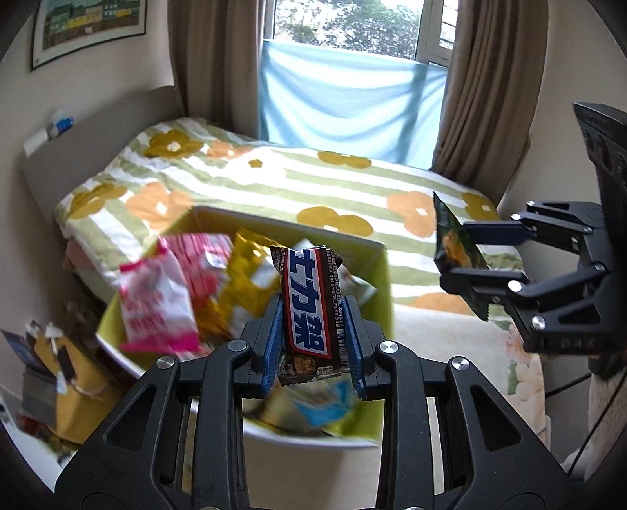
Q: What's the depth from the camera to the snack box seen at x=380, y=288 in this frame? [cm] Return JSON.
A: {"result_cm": 28.9}
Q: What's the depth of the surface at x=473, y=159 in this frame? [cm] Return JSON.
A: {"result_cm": 108.9}
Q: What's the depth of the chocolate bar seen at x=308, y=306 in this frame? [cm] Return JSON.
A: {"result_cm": 11.2}
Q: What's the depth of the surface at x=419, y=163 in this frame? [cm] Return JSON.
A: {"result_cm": 137.9}
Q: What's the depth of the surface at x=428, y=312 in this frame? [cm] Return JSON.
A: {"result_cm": 38.6}
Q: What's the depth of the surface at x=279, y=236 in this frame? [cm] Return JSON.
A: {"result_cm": 34.2}
